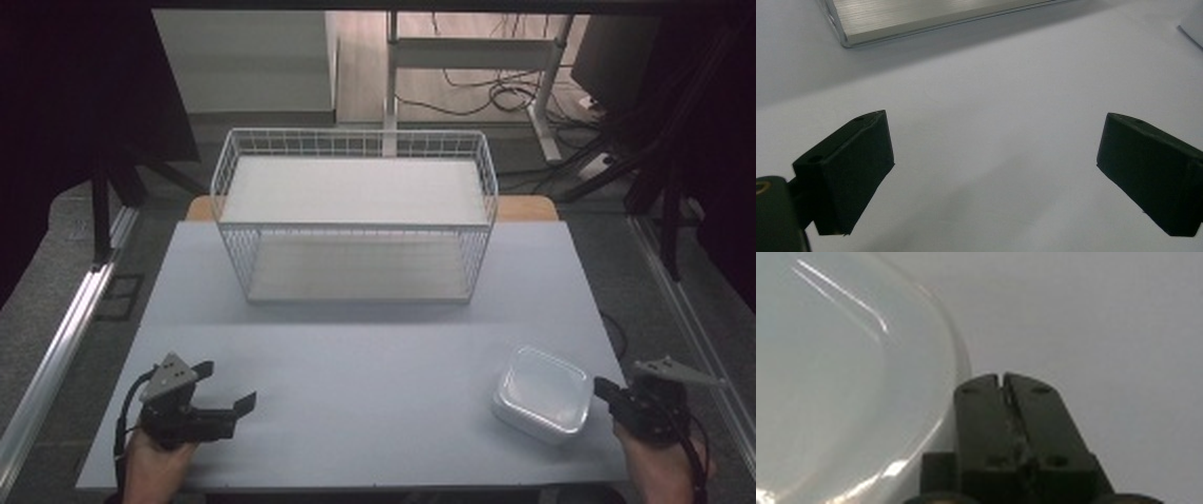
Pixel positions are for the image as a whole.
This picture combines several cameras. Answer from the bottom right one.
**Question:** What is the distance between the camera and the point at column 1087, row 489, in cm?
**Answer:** Maybe 7.8 cm.

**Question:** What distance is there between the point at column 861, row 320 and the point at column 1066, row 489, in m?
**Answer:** About 0.135 m, straight-line.

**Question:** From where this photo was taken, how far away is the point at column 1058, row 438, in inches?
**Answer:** 3.4 in or so.

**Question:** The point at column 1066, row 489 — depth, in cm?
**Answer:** 7.8 cm.

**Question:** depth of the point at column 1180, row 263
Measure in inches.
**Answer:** I'd say 8.0 in.

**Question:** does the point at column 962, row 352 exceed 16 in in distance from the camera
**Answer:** no

